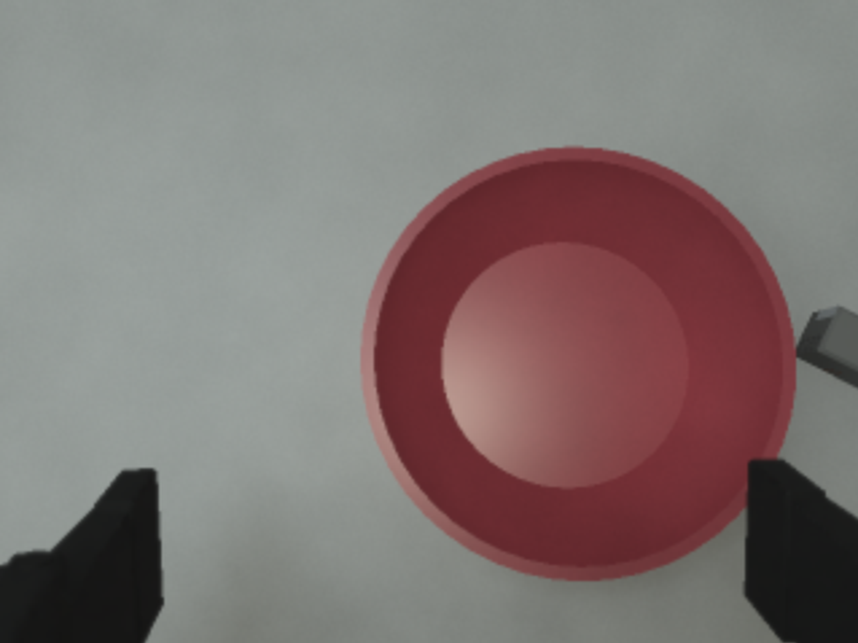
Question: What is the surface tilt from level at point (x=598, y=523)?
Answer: 49°

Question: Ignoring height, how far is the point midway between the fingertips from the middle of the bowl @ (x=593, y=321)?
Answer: 3.9 cm

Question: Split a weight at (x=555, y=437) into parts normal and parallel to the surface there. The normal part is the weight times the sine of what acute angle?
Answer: 90°

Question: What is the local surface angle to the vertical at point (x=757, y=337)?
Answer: 37°

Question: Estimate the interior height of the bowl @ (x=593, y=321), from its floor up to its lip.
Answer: 1.7 cm

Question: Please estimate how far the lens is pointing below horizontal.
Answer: 84°

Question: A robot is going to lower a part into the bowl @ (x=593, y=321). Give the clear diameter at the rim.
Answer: 7.9 cm

